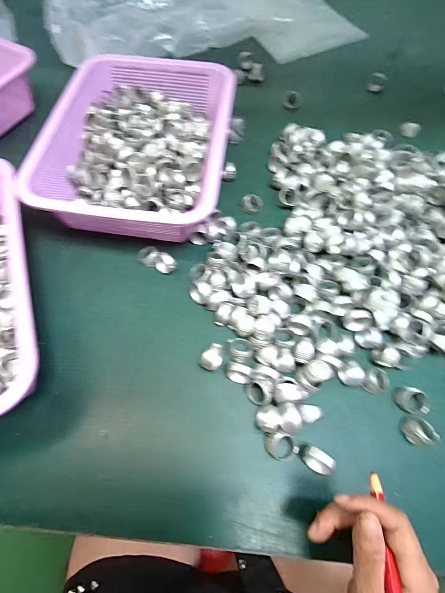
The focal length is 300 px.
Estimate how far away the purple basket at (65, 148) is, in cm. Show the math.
Edge pixels: (21, 164), (224, 164)
Real size ≈ 27.7 cm
Size in pixels = 224 - 21 = 203 px
Distance = focal length × real size / size in pixels = 300 × 27.7 / 203 = 40.9 cm
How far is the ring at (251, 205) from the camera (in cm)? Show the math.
Edge pixels: (240, 204), (263, 204)
Real size ≈ 3.1 cm
Size in pixels = 263 - 240 = 23 px
Distance = focal length × real size / size in pixels = 300 × 3.1 / 23 = 40.4 cm
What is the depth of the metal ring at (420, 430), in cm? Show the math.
Edge pixels: (402, 435), (439, 435)
Real size ≈ 3.5 cm
Size in pixels = 439 - 402 = 37 px
Distance = focal length × real size / size in pixels = 300 × 3.5 / 37 = 28.4 cm
